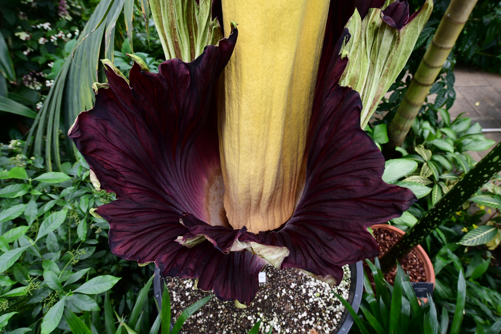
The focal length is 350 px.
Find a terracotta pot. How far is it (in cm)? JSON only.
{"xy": [417, 250], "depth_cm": 121.1}
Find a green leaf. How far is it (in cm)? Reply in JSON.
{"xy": [140, 302], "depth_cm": 89.9}
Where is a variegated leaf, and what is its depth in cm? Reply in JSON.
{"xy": [418, 179], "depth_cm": 135.5}
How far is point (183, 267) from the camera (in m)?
0.522
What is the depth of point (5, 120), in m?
1.423
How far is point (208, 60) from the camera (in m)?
0.477
